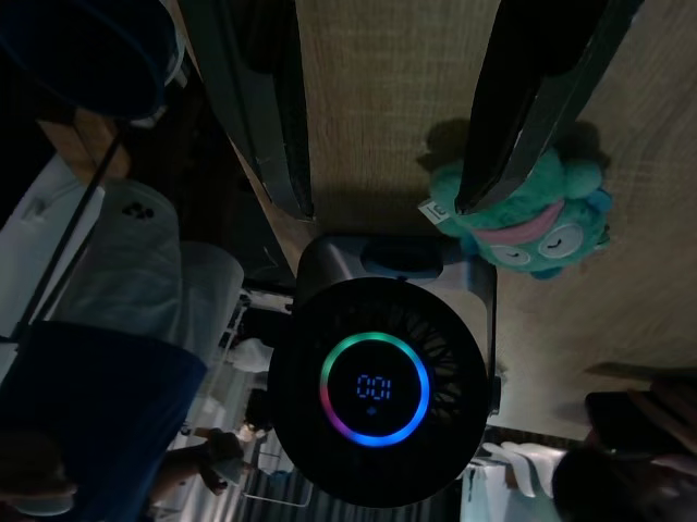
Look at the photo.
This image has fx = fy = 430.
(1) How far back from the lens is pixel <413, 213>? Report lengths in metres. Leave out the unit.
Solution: 0.316
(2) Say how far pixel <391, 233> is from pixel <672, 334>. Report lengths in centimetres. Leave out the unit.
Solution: 31.0
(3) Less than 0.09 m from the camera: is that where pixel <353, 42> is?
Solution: no
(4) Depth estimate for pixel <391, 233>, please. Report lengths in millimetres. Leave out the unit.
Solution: 347
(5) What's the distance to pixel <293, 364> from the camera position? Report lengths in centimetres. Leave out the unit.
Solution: 30.6
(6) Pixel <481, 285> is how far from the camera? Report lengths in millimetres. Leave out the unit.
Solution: 336
